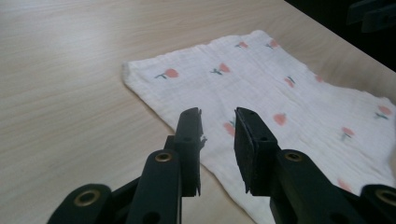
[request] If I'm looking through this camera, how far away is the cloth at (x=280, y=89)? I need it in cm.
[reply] 28.9 cm
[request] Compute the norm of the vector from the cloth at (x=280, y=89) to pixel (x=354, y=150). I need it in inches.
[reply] 4.7 in
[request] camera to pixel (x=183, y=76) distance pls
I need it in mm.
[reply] 247 mm
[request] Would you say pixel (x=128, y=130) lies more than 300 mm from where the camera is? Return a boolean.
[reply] false
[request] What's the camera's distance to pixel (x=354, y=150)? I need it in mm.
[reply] 253 mm
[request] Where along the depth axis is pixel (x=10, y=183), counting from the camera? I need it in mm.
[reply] 137 mm
